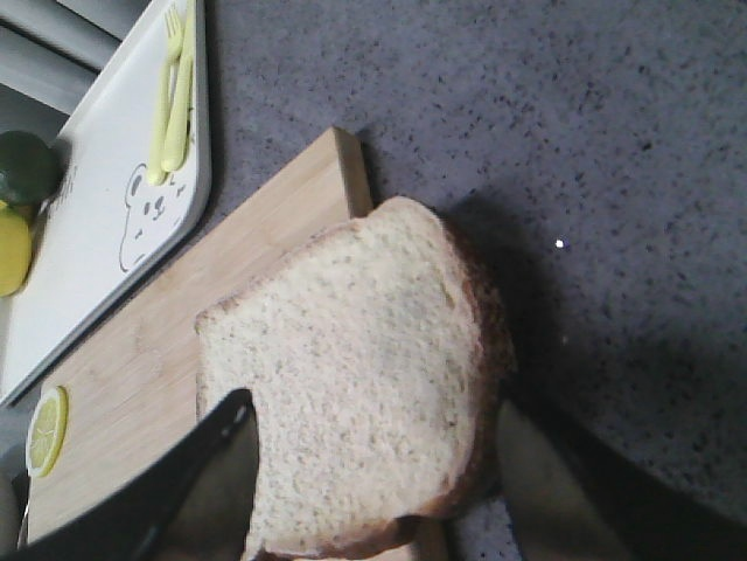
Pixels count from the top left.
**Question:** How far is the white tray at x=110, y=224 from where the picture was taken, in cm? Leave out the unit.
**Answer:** 45.7

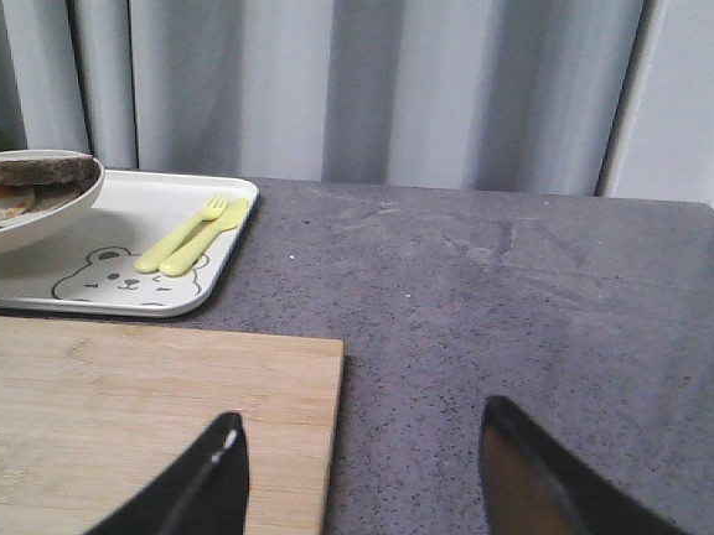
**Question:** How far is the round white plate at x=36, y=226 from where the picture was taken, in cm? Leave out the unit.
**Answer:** 45.2

